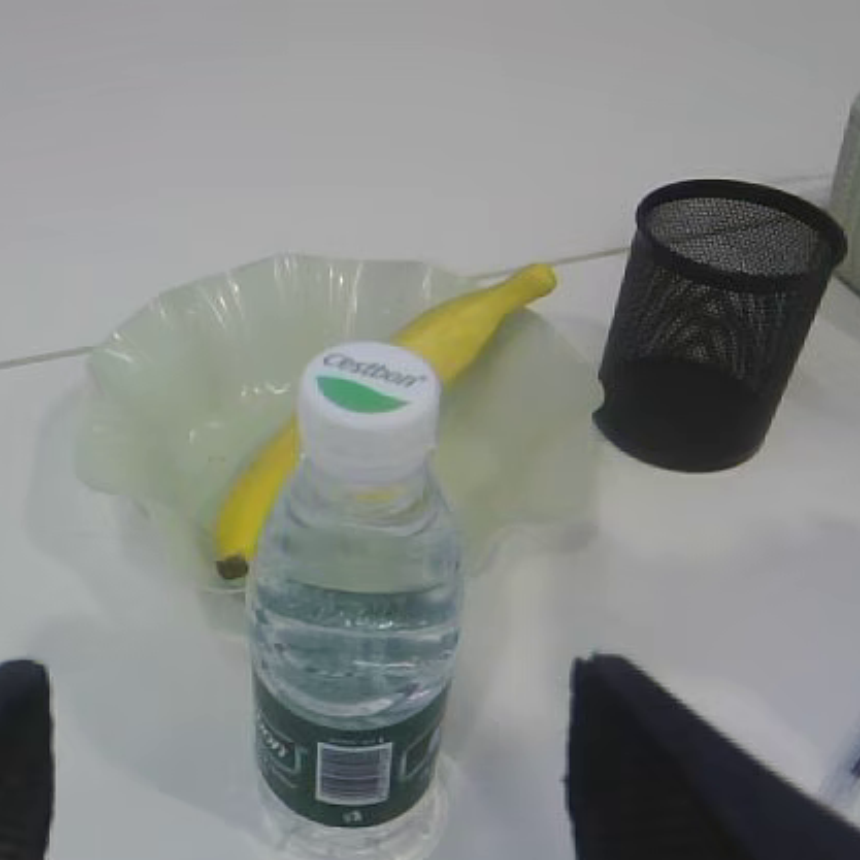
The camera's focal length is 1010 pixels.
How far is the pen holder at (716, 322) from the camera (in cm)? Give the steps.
True size ≈ 13.0 cm
Edges: (663, 467), (756, 185)
Size in the image = √((756 − 663)² + (467 − 185)²) = 297 px
Depth = focal length × true size / size in the image = 1010 × 13.0 / 297 = 44.2 cm
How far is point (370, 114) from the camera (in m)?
0.738
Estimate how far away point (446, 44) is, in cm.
83.2
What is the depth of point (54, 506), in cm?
44.6
